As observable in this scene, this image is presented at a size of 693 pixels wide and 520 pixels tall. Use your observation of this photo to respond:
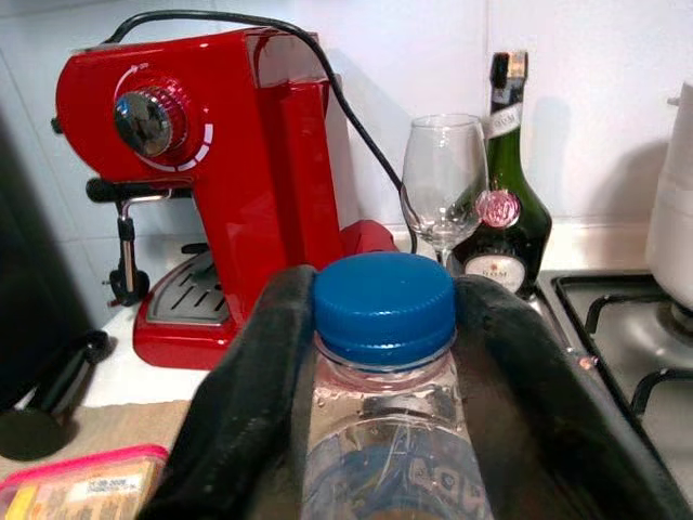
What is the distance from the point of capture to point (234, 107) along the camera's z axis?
30.4cm

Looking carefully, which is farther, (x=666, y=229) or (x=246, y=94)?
(x=666, y=229)

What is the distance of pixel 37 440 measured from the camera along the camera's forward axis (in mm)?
339

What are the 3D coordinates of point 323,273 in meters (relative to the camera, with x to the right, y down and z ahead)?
(-0.005, 0.004, 0.098)

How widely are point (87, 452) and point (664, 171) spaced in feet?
1.680

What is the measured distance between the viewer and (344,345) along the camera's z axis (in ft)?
0.273

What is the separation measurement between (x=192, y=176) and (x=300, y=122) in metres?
0.093

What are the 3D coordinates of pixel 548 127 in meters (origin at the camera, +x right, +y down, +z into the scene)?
(0.226, -0.142, 0.488)

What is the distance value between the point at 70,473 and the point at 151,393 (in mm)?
138

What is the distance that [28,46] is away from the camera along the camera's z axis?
20.65 inches

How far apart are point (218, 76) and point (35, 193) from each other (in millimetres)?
457

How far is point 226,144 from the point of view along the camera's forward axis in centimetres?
31.6

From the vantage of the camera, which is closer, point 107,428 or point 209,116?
point 209,116

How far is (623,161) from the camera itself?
0.491 metres

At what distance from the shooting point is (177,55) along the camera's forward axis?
0.968 feet

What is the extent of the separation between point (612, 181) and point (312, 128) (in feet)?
1.204

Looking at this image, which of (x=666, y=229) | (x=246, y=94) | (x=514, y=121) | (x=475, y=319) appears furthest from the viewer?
(x=514, y=121)

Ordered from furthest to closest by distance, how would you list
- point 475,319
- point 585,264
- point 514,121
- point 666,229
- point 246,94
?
1. point 585,264
2. point 514,121
3. point 666,229
4. point 246,94
5. point 475,319

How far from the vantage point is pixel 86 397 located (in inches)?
15.88

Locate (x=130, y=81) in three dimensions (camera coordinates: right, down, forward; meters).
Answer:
(-0.152, -0.121, 0.307)

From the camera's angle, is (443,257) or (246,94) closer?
(246,94)

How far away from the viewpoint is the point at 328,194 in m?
0.366

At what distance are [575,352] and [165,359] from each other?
38.0 centimetres
